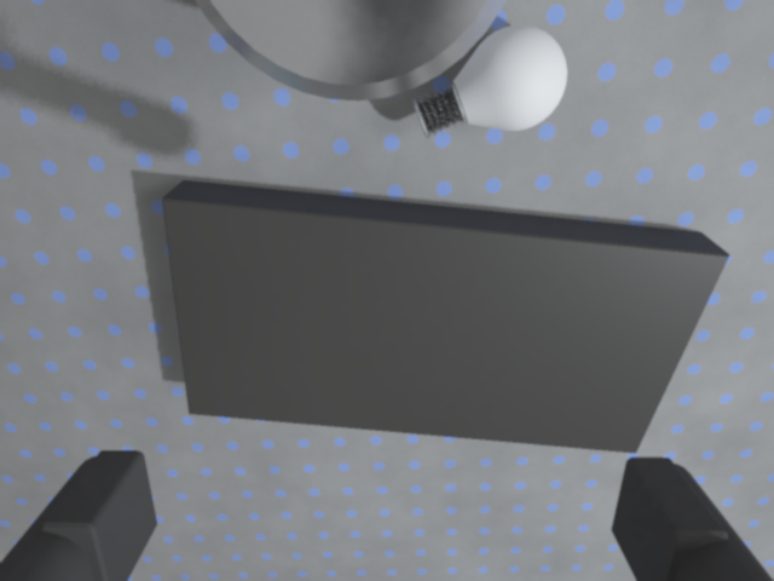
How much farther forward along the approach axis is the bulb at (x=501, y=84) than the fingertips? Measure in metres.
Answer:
~0.119 m
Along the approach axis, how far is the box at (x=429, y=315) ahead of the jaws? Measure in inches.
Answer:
~5.6 in
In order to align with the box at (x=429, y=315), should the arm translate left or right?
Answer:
Right
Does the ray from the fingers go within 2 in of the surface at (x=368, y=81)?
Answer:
No
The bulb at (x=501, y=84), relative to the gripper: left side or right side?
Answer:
Right
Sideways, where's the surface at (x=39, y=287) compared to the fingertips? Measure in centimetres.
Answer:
18.1 cm to the left
